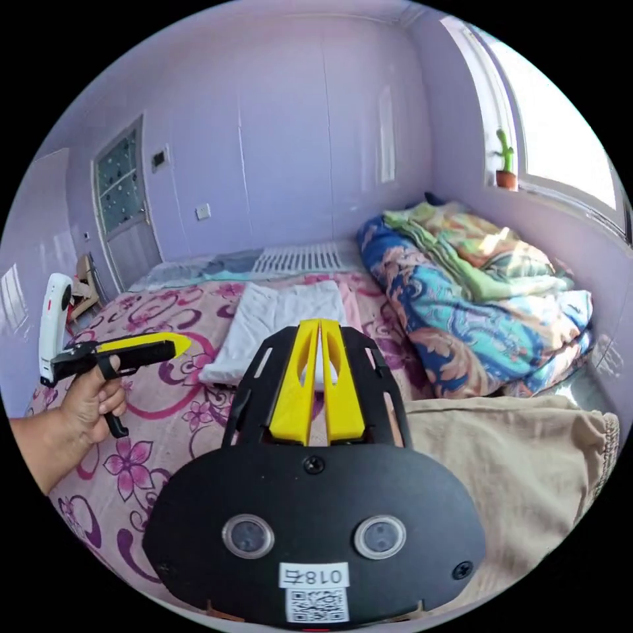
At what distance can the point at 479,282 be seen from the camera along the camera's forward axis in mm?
450

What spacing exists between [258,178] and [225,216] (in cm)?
36.7

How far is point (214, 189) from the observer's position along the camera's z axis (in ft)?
3.33

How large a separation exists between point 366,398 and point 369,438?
16 mm

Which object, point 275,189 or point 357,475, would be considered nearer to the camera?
point 357,475

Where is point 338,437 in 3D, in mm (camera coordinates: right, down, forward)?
(7, 40, 59)

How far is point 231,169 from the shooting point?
95.0 centimetres

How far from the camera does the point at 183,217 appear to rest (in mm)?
1089

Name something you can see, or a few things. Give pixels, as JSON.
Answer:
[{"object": "beige garment", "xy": [527, 461]}, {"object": "shirt", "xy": [277, 320]}]

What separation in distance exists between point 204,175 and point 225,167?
17.9 cm

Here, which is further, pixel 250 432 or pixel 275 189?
pixel 275 189

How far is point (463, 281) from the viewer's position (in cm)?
50.2

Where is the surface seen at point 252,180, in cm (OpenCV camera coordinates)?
(-46.0, -98.8, 102.2)

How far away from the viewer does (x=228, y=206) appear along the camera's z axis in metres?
1.11

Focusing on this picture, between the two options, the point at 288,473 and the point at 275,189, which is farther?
the point at 275,189

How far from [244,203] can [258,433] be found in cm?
147.0

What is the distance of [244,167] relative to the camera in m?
0.96

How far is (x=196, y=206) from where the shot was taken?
1062mm
